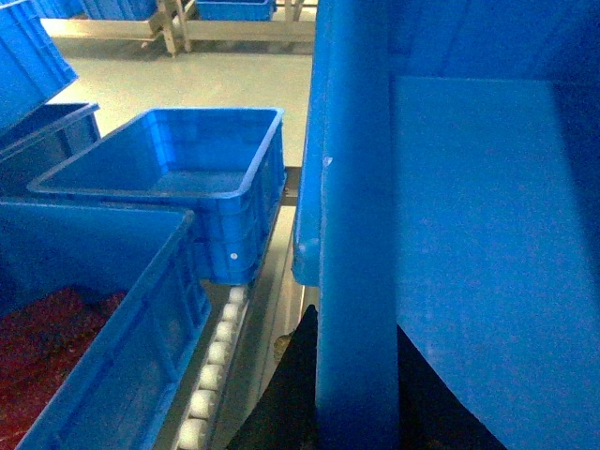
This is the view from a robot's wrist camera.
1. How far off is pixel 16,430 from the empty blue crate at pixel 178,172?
66.3 centimeters
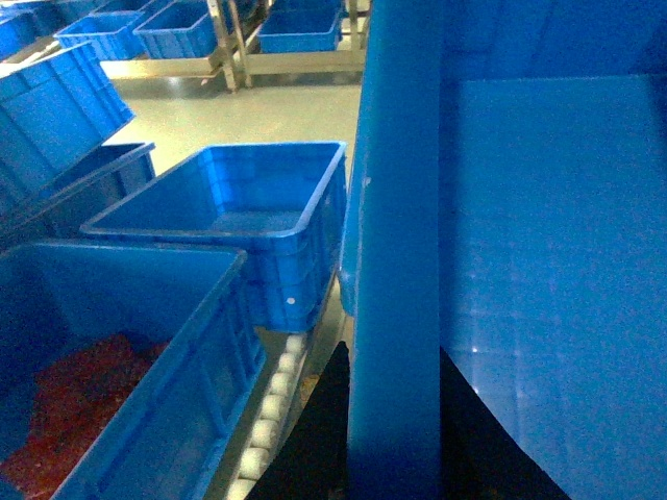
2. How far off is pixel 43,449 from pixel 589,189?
55.9 centimeters
